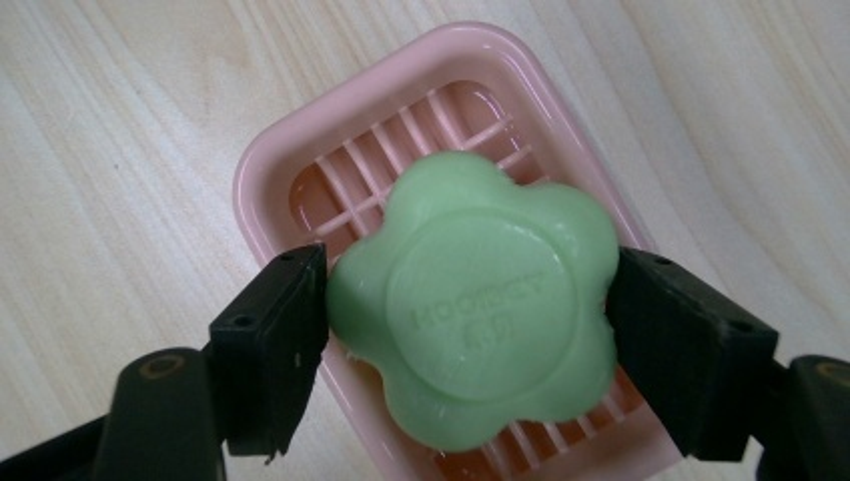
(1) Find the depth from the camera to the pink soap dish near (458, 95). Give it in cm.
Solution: 11.4
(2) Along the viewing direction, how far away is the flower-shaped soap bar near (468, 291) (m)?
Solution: 0.073
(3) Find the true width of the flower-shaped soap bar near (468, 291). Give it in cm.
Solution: 5.0
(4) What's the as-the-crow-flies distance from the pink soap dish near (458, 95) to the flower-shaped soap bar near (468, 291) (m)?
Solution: 0.062
